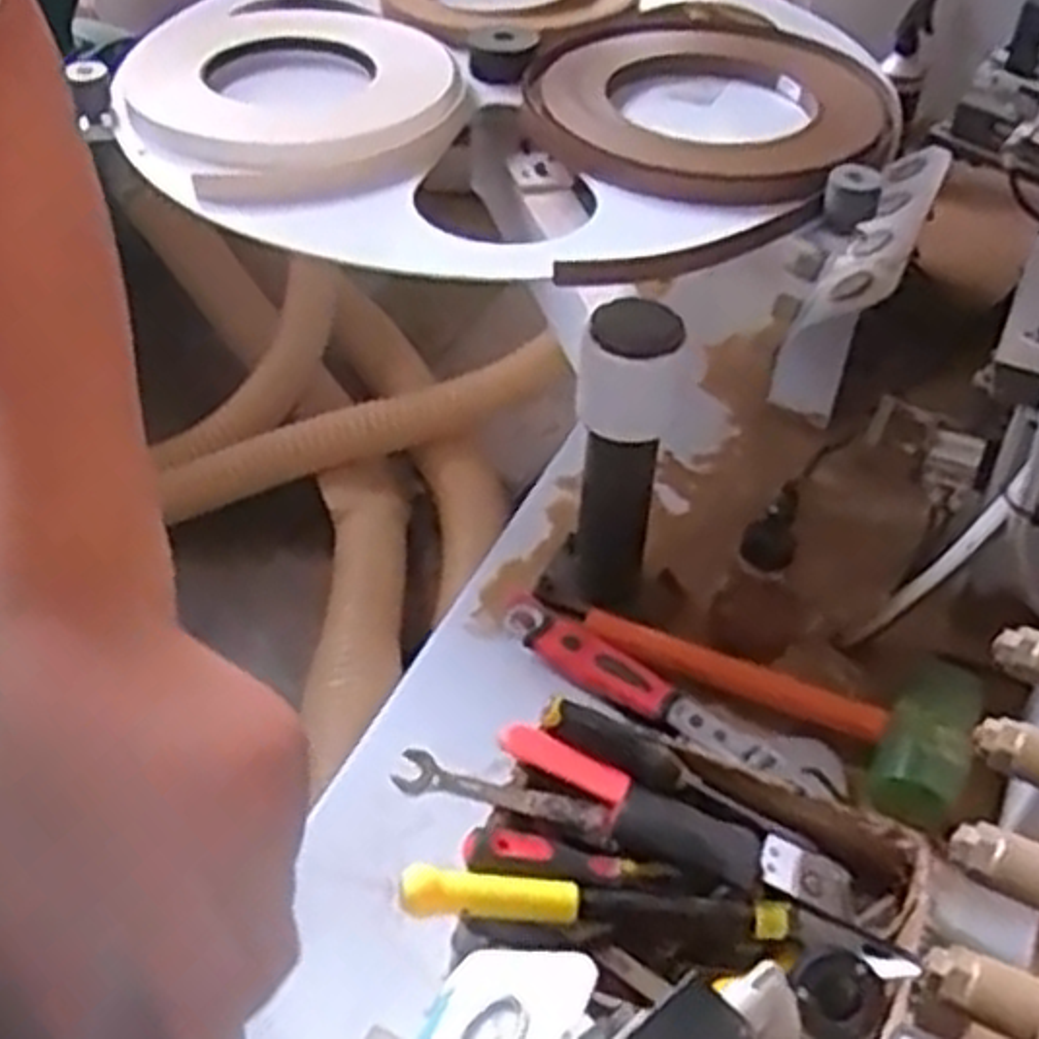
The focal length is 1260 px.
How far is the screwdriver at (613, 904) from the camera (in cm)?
81.0
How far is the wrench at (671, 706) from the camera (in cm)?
100.7
